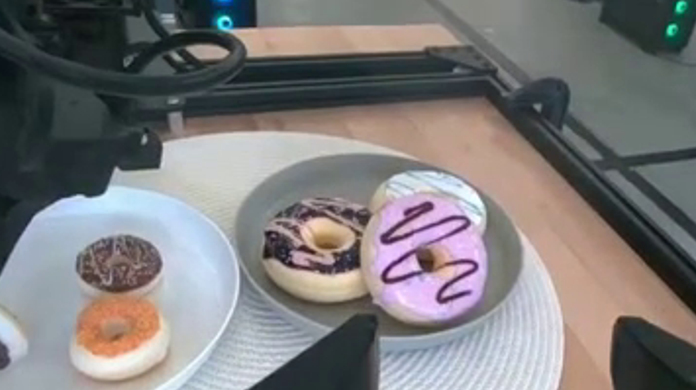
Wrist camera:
A point one quarter of the way from the pink donut at column 426, row 271 toward the chocolate donut at column 120, row 259 lies on which side of the pink donut at column 426, row 271, left or right?
Answer: left
If the photo were rotated 180 degrees, would the pink donut at column 426, row 271 be to the right or left of the chocolate donut at column 120, row 259?
Answer: left
Suppose you stand behind the camera facing the same way. Which shoulder, right or left, is the orange donut at column 120, row 341 closer to?
Answer: left
Which vertical line of a 3x3 composition grid lies farther from the orange donut at column 120, row 341: right or left?
Answer: right
